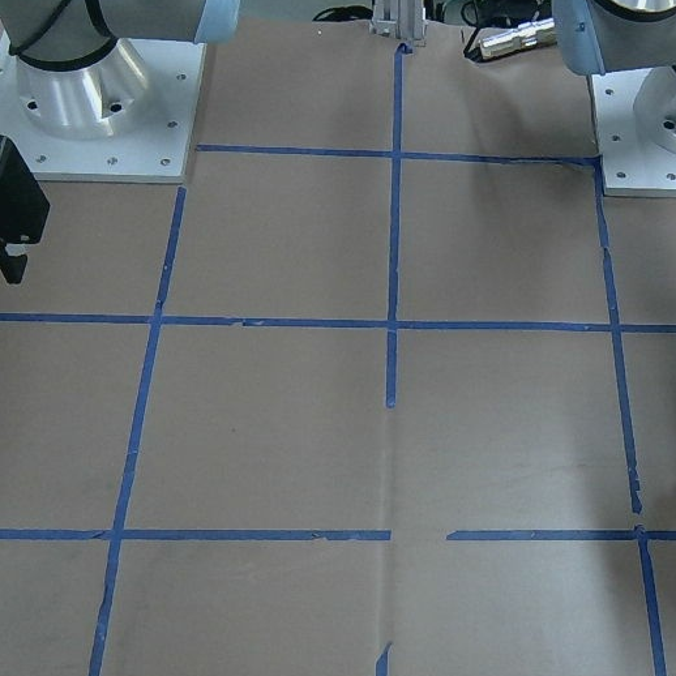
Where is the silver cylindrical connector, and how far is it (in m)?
(534, 35), 1.173 m
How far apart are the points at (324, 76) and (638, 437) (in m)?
0.621
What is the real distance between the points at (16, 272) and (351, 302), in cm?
46.1
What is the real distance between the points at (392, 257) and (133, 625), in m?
0.466
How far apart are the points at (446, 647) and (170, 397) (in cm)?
37.5
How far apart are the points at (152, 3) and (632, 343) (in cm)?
60.4
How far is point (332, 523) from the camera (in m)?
0.857
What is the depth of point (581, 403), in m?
0.934
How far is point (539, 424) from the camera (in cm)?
91.6
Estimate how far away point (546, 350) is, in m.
0.963
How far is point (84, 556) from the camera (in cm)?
83.1
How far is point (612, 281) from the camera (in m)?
1.013
